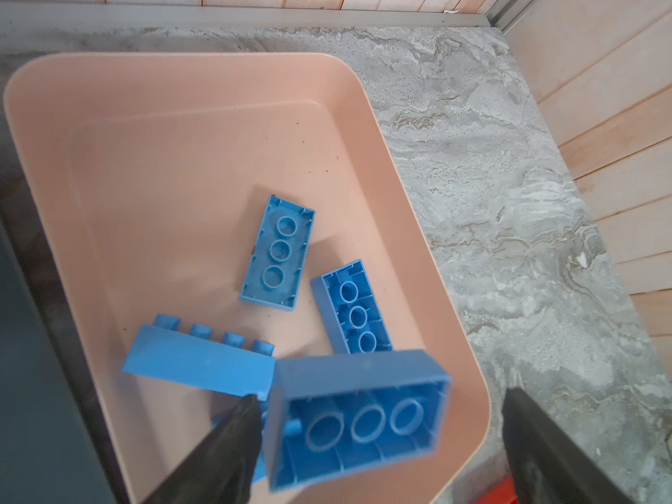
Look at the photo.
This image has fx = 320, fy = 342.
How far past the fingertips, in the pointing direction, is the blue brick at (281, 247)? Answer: 11.8 cm
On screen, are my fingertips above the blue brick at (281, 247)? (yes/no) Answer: No
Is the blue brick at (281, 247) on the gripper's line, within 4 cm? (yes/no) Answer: No
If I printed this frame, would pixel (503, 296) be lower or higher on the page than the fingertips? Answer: Higher
